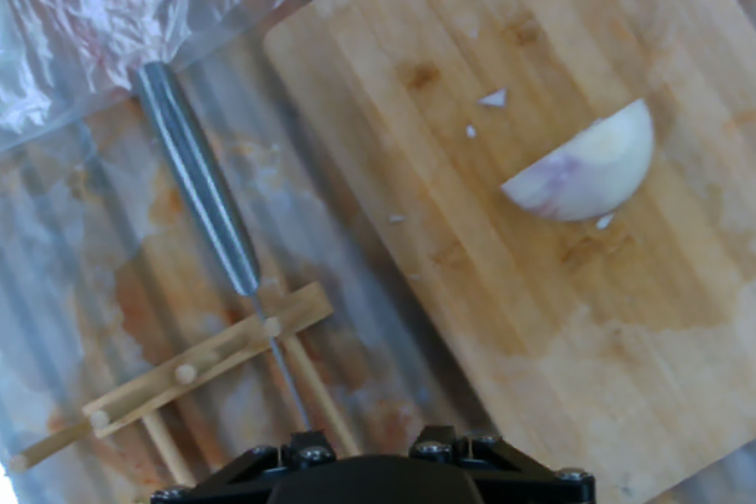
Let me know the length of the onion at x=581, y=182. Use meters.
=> Approximately 0.073 m.
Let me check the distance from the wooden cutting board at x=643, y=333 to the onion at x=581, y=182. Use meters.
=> Approximately 0.097 m.
